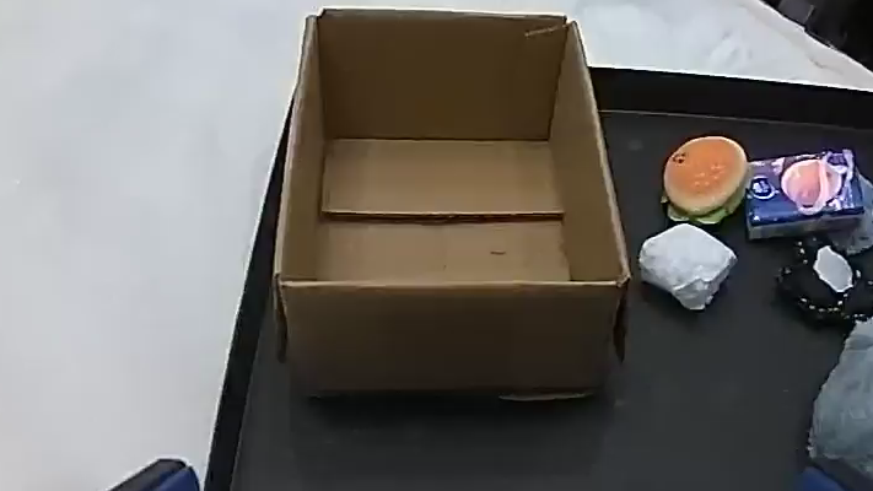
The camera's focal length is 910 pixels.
Tearing strips off a print of this image starting at its bottom, which of the burger toy or the white wad is torn away first? The white wad
If the image were displayed upside down on a monitor, which of the white wad or the burger toy would a viewer see further up the screen? The white wad
If motion from the bluish rag's position to the white wad's position continued one more equal step, would it end up to the right or left of the white wad? Left
Which side of the bluish rag would I tap, right or left as seen in the image, to move it closer to the burger toy? Right
If the camera pans right, does the tissue pack leave the frame earlier or later than whatever is at the centre right now? Later
